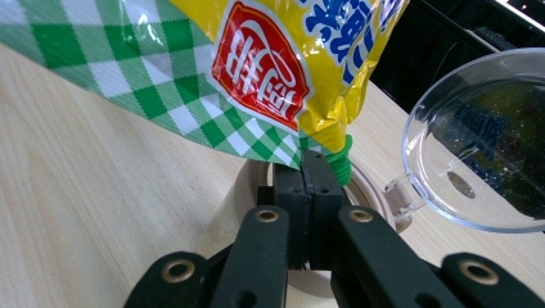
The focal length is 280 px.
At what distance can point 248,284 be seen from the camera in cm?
5.1

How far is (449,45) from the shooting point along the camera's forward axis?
5.140ft

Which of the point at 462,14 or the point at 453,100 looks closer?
the point at 453,100

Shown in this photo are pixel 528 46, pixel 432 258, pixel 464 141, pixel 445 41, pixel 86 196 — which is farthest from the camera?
pixel 445 41

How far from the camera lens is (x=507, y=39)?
53.40 inches

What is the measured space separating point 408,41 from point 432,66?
20.9 cm

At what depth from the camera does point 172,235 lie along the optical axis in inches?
7.15

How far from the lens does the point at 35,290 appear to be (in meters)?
0.14

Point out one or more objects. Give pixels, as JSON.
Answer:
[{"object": "small round container", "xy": [248, 186]}]

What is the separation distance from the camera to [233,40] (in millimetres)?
89

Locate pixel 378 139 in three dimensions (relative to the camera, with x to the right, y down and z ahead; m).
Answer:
(0.153, -0.021, 0.399)

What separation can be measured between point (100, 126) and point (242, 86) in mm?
180

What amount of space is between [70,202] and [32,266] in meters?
0.04

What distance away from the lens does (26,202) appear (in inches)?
6.18

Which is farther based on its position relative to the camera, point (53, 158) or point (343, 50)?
point (53, 158)

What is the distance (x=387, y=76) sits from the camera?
1.84 m

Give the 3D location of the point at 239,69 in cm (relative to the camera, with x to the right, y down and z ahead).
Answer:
(-0.9, -2.4, 7.8)

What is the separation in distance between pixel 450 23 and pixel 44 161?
1.19 meters
